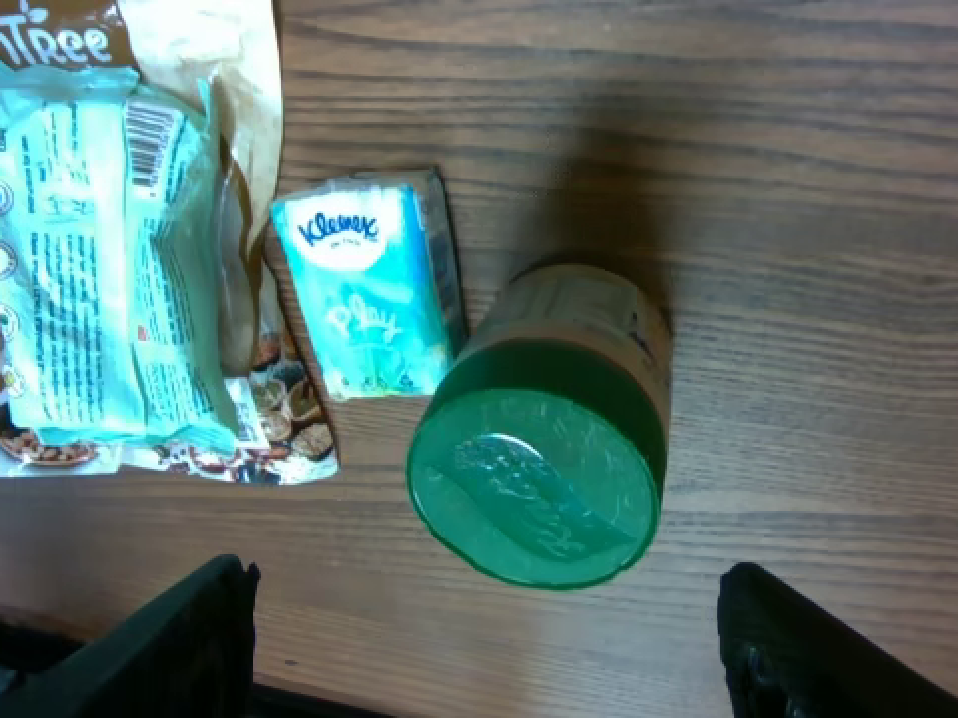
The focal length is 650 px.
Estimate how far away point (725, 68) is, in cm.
18.1
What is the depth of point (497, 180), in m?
0.213
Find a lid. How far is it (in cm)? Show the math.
Location: (537, 447)
Edges: (411, 447), (661, 479)
Apparent span = sqrt((661 - 411)^2 + (479 - 447)^2) = 252 px
True span: about 6.2 cm
Depth = focal length * true span / apparent span = 650 * 6.2 / 252 = 16.0 cm
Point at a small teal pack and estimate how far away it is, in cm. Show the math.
Location: (364, 228)
Edges: (353, 177), (390, 393)
Apparent span = sqrt((390 - 353)^2 + (393 - 177)^2) = 219 px
True span: about 7.4 cm
Depth = focal length * true span / apparent span = 650 * 7.4 / 219 = 22.0 cm
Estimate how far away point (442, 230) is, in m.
0.214
